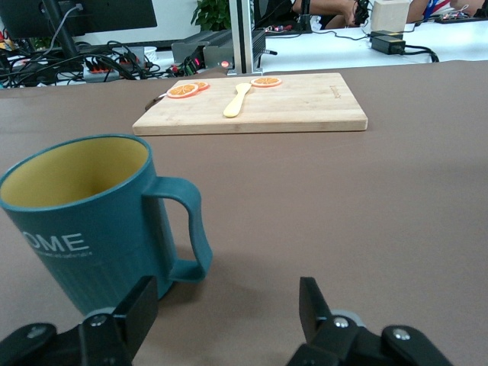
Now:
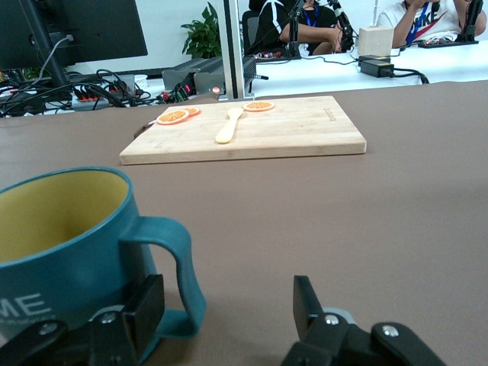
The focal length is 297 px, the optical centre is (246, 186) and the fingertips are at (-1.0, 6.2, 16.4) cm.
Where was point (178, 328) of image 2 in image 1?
[189, 273]
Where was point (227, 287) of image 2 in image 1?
[231, 245]
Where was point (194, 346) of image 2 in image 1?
[202, 289]
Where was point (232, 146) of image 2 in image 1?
[239, 120]
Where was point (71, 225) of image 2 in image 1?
[97, 182]
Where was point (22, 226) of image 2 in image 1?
[57, 182]
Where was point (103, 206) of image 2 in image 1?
[125, 168]
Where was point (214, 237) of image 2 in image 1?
[221, 203]
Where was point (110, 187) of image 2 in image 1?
[131, 152]
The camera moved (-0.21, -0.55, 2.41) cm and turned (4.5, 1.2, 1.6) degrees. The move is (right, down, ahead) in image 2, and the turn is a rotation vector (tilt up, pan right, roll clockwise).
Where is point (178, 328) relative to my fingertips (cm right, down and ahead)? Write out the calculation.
Match in image 1: (189, 273)
Lens distortion: small
Corrected for the turn = (189, 273) rotated by (-4.5, -1.2, -1.6) degrees = (184, 301)
Parallax in y = 301 - 328 = -27 px
Pixels from centre = 301 - 186 = 115 px
Depth = (focal length · move down - pixels from centre · move ahead) / parallax = (297 · (-0.55) - 115 · 2.41) / (-27) = (-163.35 - 277.15) / (-27) = -440.5 / (-27) = 16.3 cm
Right of the camera = (x - centre x) · depth / focal length = (178 - 246) · 16.3 / 297 = -3.7 cm
Down from the camera = (y - centre y) · depth / focal length = (328 - 186) · 16.3 / 297 = 7.8 cm
From the fingertips = (right, down, depth) - fingertips = (-3.7, 7.8, 16.3) - (-1.0, 6.2, 16.4) = (-2.7, 1.6, -0.1) cm
If I closed now, would that point be between the fingertips? maybe
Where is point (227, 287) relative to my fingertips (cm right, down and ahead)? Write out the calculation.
Match in image 1: (231, 245)
Lens distortion: small
Corrected for the turn = (231, 245) rotated by (-4.5, -1.2, -1.6) degrees = (226, 270)
Parallax in y = 270 - 287 = -17 px
Pixels from centre = 270 - 186 = 84 px
Depth = (focal length · move down - pixels from centre · move ahead) / parallax = (297 · (-0.55) - 84 · 2.41) / (-17) = (-163.35 - 202.44) / (-17) = -365.79 / (-17) = 21.5 cm
Right of the camera = (x - centre x) · depth / focal length = (227 - 246) · 21.5 / 297 = -1.4 cm
Down from the camera = (y - centre y) · depth / focal length = (287 - 186) · 21.5 / 297 = 7.3 cm
From the fingertips = (right, down, depth) - fingertips = (-1.4, 7.3, 21.5) - (-1.0, 6.2, 16.4) = (-0.4, 1.1, 5.1) cm
If I closed now, would that point be between the fingertips? no
